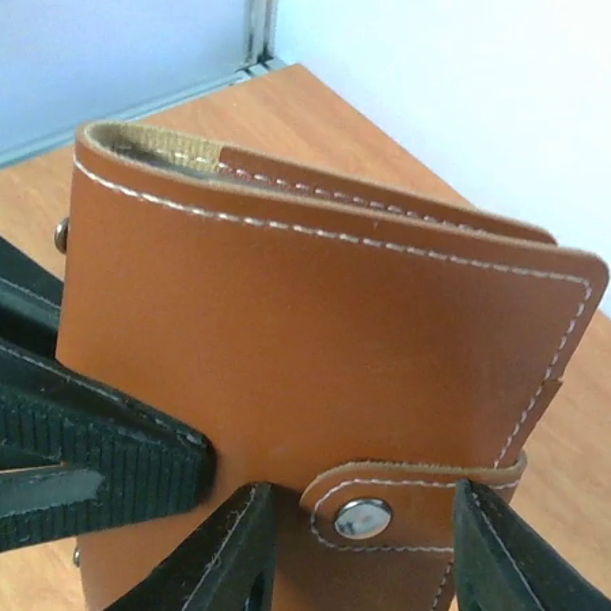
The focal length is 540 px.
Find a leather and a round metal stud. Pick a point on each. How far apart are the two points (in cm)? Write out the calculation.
Leather: at (329, 322), depth ≈ 7.3 cm
Round metal stud: at (365, 516), depth ≈ 9.0 cm
Gap across the image ≈ 3.3 cm
Depth gap = 9.0 - 7.3 = 1.7 cm
Total distance = √(gap across the image² + depth gap²) = √(3.3² + 1.7²) = 3.7 cm
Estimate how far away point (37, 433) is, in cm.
7.5
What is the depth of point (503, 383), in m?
0.08
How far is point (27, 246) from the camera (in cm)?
47.6
